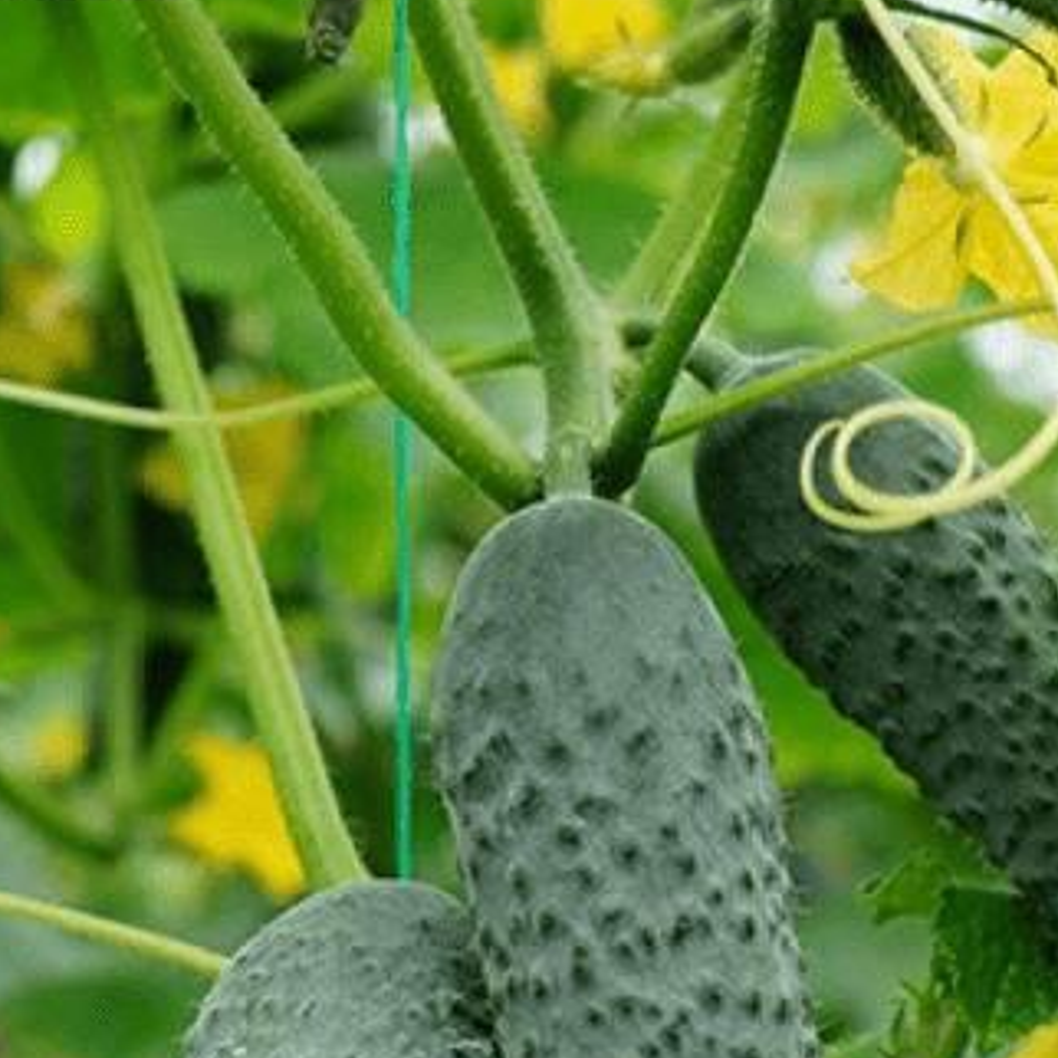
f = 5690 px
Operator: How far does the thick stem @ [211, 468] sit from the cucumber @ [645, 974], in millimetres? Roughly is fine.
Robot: 130 millimeters
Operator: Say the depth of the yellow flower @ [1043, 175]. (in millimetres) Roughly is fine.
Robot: 620 millimeters
